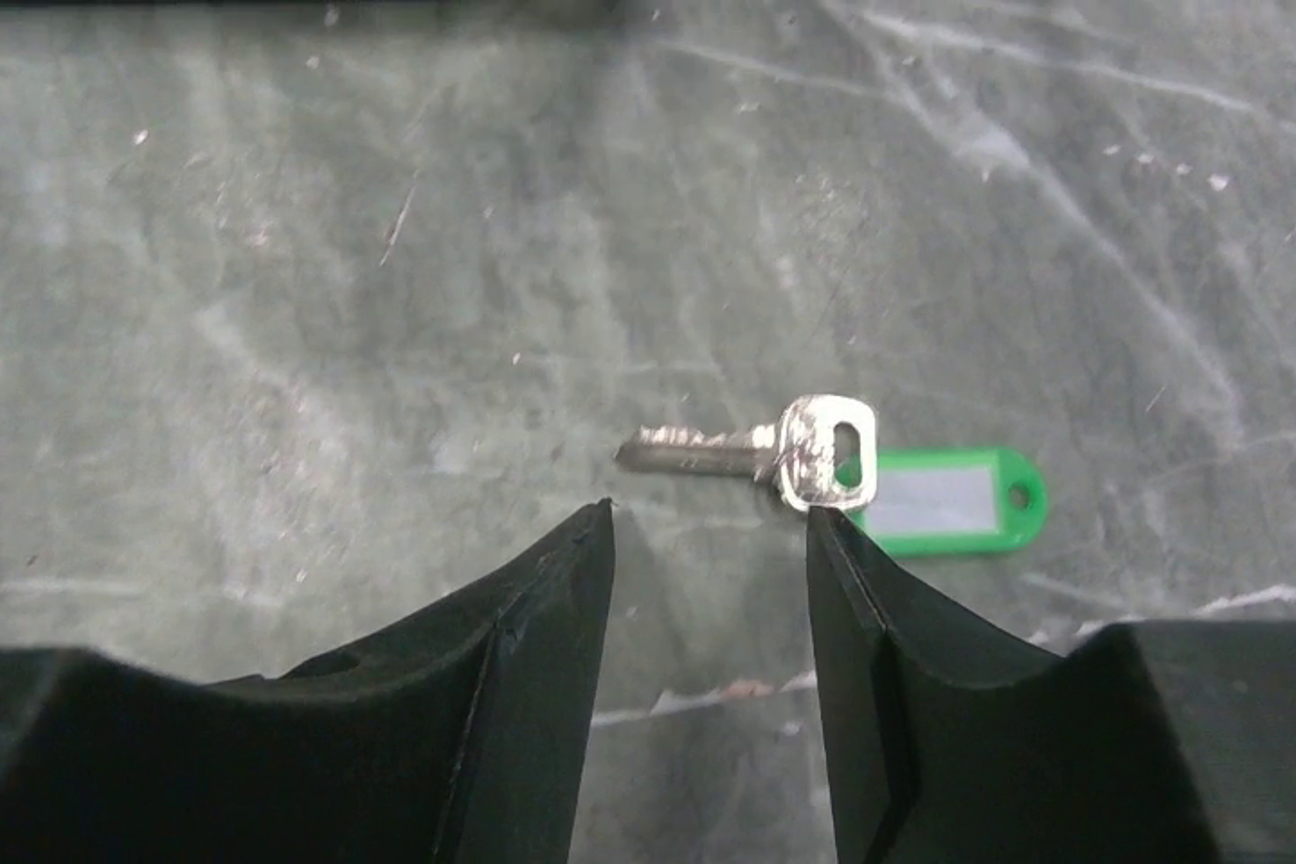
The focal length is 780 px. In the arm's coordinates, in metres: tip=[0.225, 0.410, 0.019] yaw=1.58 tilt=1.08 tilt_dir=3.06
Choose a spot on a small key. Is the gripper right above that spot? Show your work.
Small key: at (782, 450)
Spot straight below the gripper: (706, 529)
Error right in the picture ≈ 0.015 m
Error up in the picture ≈ 0.017 m
Picture right, in the arm's axes = (cos(yaw), sin(yaw)) = (cos(1.58), sin(1.58)) = (-0.009, 1.000)
Picture up, in the arm's axes = (-sin(yaw), cos(yaw)) = (-1.000, -0.009)
Move = error right × picture right + error up × picture up = 0.015 × (-0.009, 1.000) + 0.017 × (-1.000, -0.009) = (-0.017, 0.015) m
New position = tip + move = (0.225, 0.410) + (-0.017, 0.015) = (0.208, 0.425) m
Length of the move = √((-0.017)² + 0.015²) = 0.023 m
Lined up (within 0.02 m)? 0.023 ≥ 0.02, so no
